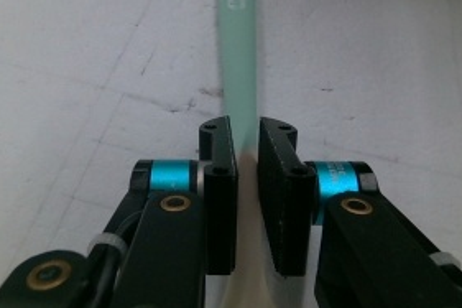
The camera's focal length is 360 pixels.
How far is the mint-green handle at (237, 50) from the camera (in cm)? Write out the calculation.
Real size ≈ 1.3 cm
Edge pixels: (221, 51), (255, 50)
Apparent size = √((255 - 221)² + (51 - 50)²) = 34 px
Depth = focal length × real size / apparent size = 360 × 1.3 / 34 = 13.8 cm
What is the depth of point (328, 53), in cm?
14.2
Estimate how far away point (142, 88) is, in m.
0.130
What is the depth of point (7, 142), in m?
0.116
